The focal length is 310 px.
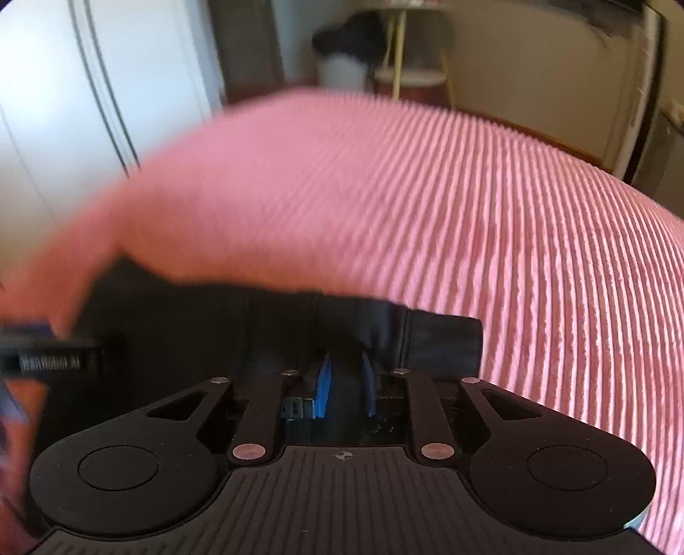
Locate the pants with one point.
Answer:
(427, 341)

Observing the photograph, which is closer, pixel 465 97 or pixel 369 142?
pixel 369 142

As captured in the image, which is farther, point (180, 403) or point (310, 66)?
point (310, 66)

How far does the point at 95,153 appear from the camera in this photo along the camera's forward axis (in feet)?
3.266

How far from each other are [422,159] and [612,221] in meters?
0.277

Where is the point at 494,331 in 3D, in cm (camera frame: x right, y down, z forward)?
(11.6, 3.6, 23.3)

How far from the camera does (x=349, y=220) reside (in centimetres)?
33.1

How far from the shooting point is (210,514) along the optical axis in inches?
1.59

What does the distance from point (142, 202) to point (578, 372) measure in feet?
1.889

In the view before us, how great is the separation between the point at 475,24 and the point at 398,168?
1764 millimetres

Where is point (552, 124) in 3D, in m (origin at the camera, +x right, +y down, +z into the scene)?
(1.195, -0.940, 1.417)

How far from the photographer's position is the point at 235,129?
1.764 feet

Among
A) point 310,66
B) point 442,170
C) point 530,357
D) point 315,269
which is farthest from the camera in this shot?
point 310,66

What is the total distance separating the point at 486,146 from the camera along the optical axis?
0.423 meters

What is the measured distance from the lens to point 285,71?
2.504m

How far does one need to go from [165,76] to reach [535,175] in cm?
157.7

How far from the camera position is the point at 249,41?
2.381 m

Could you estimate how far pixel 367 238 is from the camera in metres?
0.311
